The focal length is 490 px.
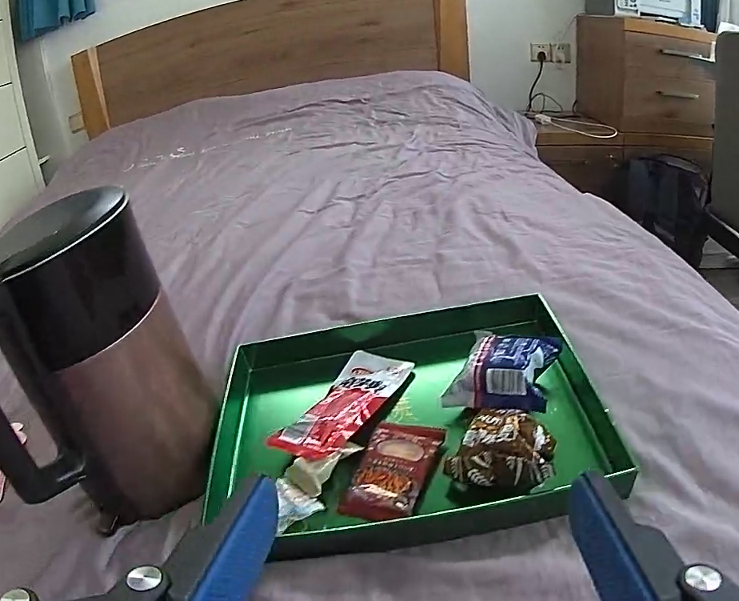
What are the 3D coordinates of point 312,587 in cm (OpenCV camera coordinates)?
(-4.0, 17.9, 27.2)

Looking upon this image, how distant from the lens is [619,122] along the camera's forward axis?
148.3 centimetres

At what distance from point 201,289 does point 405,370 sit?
32.3cm

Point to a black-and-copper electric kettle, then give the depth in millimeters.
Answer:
(102, 357), 288 millimeters

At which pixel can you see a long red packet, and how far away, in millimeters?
(350, 409), 389 millimeters

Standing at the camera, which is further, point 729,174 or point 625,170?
point 625,170

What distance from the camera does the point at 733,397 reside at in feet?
1.052

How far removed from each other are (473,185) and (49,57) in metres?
1.985

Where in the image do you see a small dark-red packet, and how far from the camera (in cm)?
(394, 469), 34.3 cm

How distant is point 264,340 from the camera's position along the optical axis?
0.470m

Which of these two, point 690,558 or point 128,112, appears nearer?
point 690,558

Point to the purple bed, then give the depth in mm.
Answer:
[374,229], 692 mm

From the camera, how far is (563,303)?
0.476 metres

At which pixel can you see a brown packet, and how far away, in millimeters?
[502,449], 299 millimeters

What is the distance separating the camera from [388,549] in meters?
0.291

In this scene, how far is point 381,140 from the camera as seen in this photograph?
1.114 meters

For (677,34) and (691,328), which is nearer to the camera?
(691,328)

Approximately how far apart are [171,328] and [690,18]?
1989mm

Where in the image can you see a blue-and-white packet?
[506, 369]

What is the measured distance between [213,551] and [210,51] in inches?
76.83

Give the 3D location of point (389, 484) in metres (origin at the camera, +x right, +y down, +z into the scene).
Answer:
(0.012, 0.130, 0.333)

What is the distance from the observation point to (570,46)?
1682mm

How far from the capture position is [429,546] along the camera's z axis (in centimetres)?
28.8
